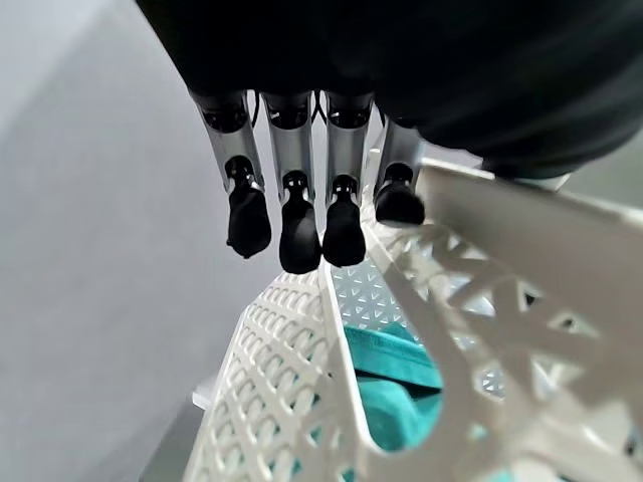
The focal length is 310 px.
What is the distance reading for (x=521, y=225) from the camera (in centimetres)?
9.9

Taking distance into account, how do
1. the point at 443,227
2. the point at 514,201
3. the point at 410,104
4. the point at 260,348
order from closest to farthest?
the point at 410,104
the point at 514,201
the point at 443,227
the point at 260,348

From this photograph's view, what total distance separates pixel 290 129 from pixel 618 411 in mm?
114

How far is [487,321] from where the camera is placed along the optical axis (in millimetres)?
73

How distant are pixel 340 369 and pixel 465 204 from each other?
0.267ft

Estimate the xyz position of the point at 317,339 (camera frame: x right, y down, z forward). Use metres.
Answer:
(-0.005, 0.041, 0.158)

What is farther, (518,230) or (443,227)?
(443,227)

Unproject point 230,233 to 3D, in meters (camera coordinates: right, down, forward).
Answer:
(-0.036, -0.009, 0.115)

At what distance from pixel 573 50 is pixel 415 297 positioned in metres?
0.090

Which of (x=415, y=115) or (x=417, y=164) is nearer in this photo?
(x=415, y=115)

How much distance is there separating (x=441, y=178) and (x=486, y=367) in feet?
0.280

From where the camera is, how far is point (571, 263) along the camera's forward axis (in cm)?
8.5

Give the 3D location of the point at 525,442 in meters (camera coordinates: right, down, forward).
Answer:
(0.033, 0.031, 0.053)

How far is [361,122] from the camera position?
10.1 cm

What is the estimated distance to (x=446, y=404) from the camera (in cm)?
6.4

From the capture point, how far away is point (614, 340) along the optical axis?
63 millimetres

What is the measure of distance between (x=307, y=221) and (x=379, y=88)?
62 millimetres

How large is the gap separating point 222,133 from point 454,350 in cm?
9.2

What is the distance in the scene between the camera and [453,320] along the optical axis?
79mm

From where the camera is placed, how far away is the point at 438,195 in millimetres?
134

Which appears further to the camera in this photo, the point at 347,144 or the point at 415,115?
the point at 347,144

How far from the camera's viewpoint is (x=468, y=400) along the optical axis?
6.2 centimetres

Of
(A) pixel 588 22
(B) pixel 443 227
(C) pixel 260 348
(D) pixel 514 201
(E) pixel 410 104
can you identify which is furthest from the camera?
(C) pixel 260 348
